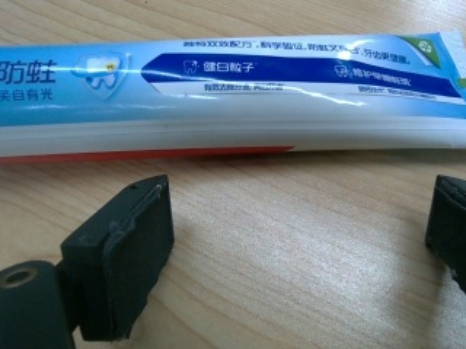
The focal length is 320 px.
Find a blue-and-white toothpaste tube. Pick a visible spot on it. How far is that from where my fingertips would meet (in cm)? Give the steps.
Where the fingertips would meet: at (296, 192), depth ≈ 11.2 cm
Blue-and-white toothpaste tube: at (227, 95), depth ≈ 9.8 cm
Ahead = object depth - fingertip depth = 9.8 - 11.2 = -1.4 cm
Right of the fingertips ≈ -2.2 cm
Down from the fingertips ≈ -3.1 cm
Straight-line distance = √(ahead² + right² + down²) = √((-1.4)² + (-2.2)² + (-3.1)²) = 4.1 cm
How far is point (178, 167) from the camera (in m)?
0.117
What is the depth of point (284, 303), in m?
0.095
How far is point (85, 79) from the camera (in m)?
0.094
